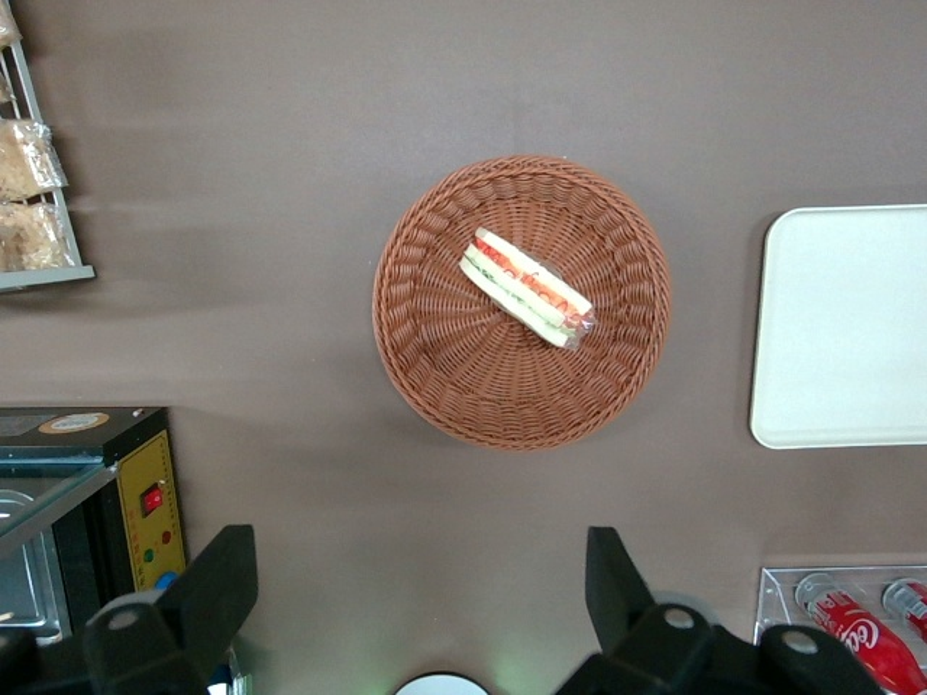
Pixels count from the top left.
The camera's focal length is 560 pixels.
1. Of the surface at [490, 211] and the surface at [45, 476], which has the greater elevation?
It's the surface at [45, 476].
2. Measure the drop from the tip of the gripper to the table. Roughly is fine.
The drop is 45 cm.
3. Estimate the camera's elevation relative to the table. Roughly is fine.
The camera is at 60 cm.
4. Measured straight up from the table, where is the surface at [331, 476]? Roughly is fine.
It's 0 cm up.
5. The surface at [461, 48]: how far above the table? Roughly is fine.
Its height is 0 cm.
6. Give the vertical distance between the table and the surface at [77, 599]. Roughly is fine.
It's 13 cm up.
